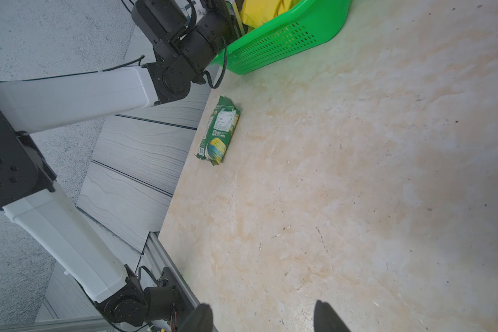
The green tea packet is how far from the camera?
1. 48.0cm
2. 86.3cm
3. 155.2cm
1.
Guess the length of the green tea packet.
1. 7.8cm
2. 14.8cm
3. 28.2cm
2.
